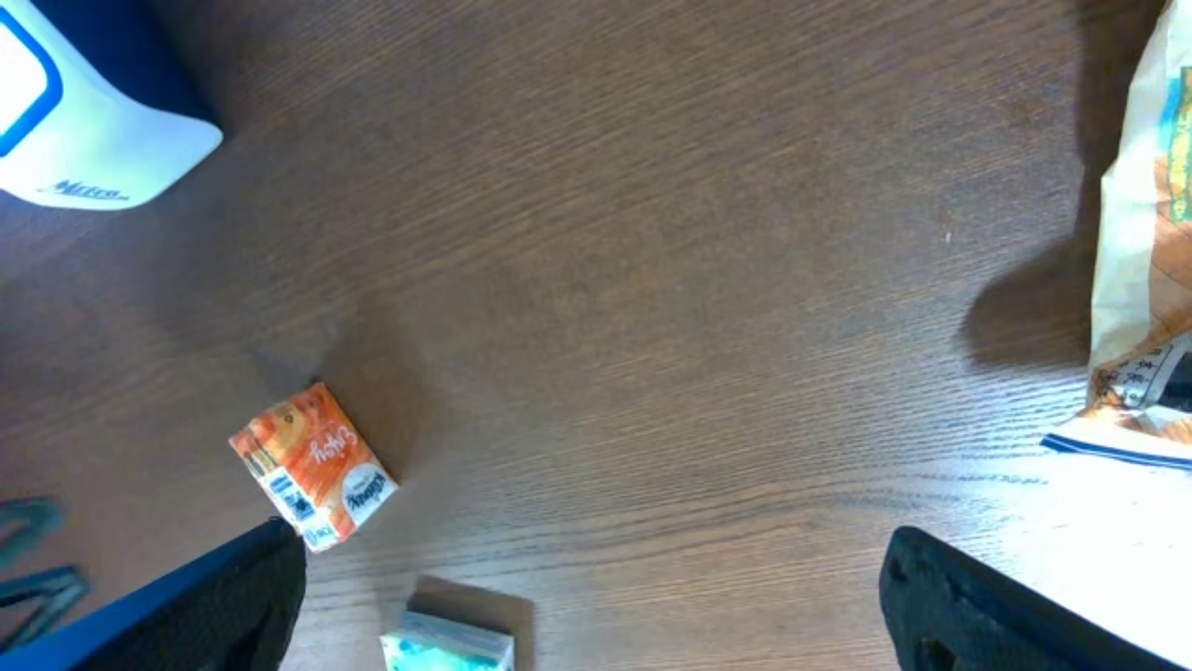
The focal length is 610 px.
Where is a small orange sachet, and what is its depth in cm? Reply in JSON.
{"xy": [325, 481], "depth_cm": 30.3}
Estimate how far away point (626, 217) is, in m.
0.27
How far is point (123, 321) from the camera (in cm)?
36.5
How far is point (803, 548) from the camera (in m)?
0.29
